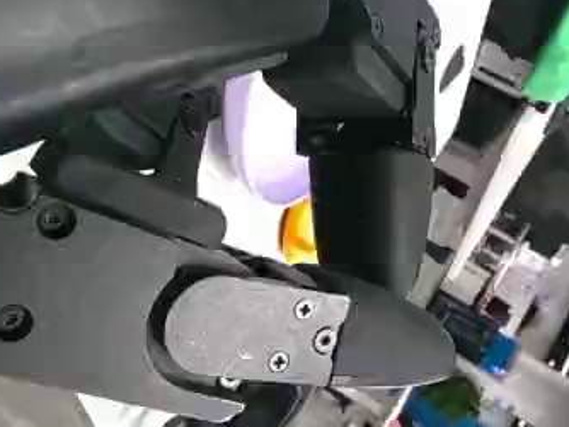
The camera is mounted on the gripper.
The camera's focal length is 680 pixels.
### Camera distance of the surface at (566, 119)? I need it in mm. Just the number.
2006

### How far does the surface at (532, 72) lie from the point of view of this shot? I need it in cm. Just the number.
102.2

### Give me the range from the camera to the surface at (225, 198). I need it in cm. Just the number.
39.3

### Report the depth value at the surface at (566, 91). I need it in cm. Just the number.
106.8

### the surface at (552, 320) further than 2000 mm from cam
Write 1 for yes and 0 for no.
1

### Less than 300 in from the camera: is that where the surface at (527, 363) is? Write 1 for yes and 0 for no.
1

